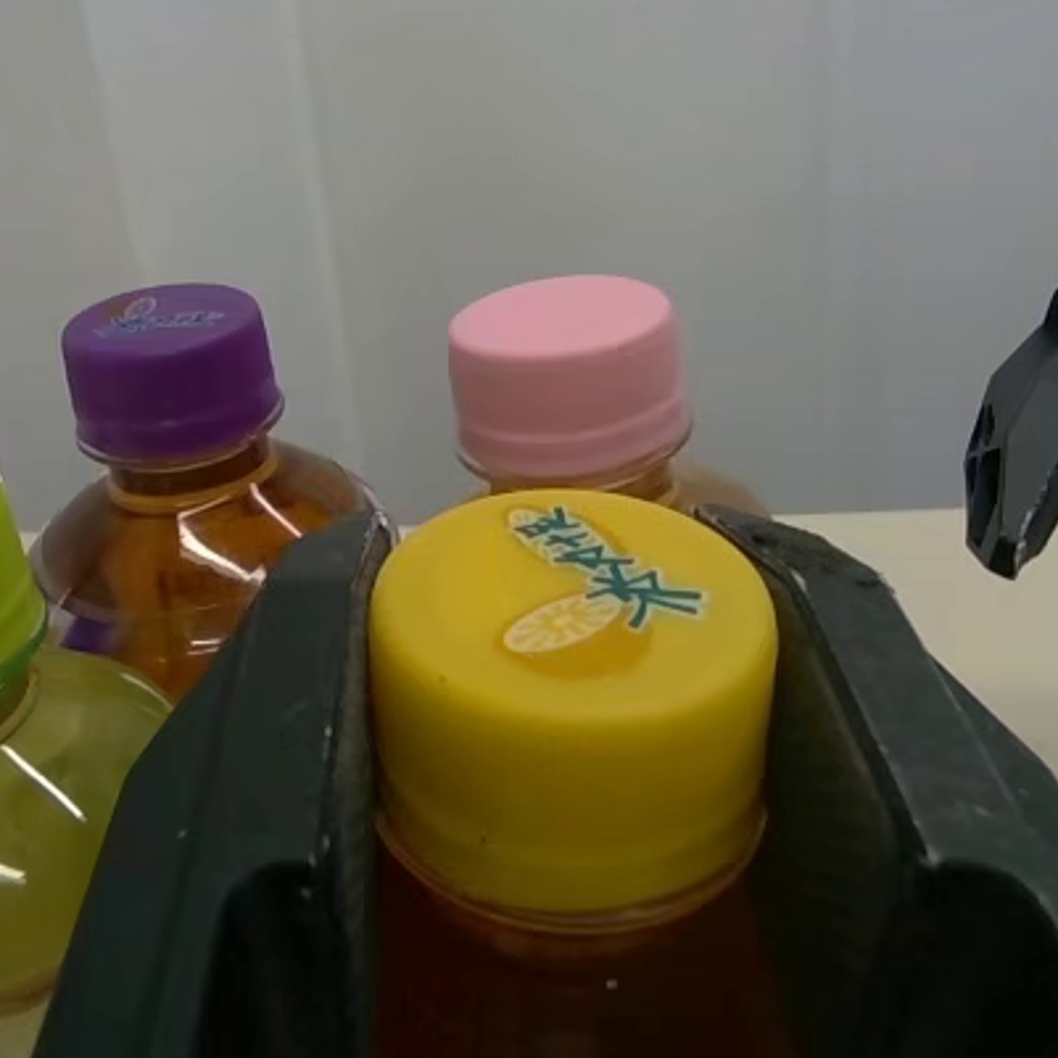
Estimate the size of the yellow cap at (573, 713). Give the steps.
Real size: about 3.4 cm
Edges: (573, 492), (573, 914)
Apparent size = 914 - 492 = 422 px
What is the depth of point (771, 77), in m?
0.810
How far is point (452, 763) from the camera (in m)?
0.070
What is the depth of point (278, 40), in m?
0.818
